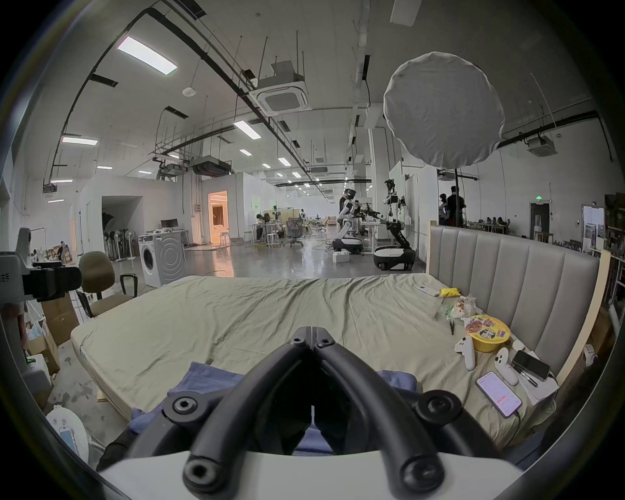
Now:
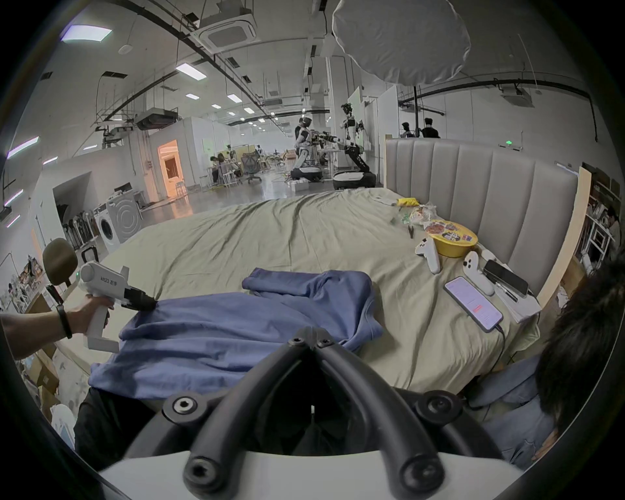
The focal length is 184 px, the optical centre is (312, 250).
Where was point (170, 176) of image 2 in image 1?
[215, 223]
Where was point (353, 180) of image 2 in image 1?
[393, 256]
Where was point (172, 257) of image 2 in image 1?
[224, 324]
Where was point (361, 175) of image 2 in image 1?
[402, 251]
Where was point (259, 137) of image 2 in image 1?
[303, 200]
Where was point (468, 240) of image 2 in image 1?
[502, 335]
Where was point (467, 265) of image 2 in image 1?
[498, 360]
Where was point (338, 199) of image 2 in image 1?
[385, 287]
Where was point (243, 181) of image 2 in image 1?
[286, 243]
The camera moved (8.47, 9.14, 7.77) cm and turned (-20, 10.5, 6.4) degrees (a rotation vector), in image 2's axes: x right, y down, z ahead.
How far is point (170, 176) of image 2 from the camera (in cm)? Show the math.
Match in image 1: (215, 223)
Lens distortion: too large to triangulate
Depth ≈ 563.5 cm
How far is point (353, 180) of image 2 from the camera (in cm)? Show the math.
Match in image 1: (393, 256)
Lens distortion: small
Without the rotation = (393, 256) rotated by (20, -10.5, -6.4) degrees = (355, 184)
Shift in y = 184 − 180 = 4 px, too small to triangulate
Depth ≈ 268.8 cm
